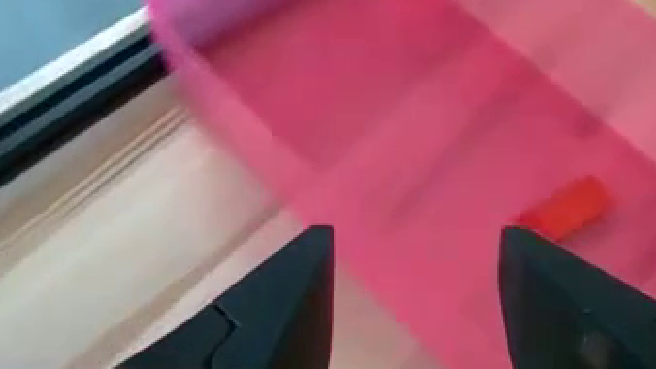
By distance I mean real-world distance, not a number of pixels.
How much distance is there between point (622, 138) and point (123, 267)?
263mm

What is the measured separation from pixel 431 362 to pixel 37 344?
161 mm

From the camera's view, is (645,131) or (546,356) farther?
(645,131)

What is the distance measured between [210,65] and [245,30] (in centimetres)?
2.9

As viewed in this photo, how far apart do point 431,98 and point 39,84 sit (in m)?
0.195

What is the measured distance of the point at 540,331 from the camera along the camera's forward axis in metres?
0.085

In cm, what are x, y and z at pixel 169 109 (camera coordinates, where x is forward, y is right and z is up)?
(31.8, -7.8, 3.8)

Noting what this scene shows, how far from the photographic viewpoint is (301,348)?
7.7cm

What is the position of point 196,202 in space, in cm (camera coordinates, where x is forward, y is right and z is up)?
(29.7, -6.0, -0.8)

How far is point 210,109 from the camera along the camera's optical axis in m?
0.294

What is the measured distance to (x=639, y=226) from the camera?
12.25 inches

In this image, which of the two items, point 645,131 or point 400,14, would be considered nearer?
point 645,131

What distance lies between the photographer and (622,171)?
326mm

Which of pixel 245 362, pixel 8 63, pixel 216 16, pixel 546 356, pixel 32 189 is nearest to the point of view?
pixel 245 362

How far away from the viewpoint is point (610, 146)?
0.332m

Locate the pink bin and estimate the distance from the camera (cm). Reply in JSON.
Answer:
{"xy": [325, 86], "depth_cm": 33.1}

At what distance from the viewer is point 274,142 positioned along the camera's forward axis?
0.802ft

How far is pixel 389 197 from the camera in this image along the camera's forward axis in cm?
30.3
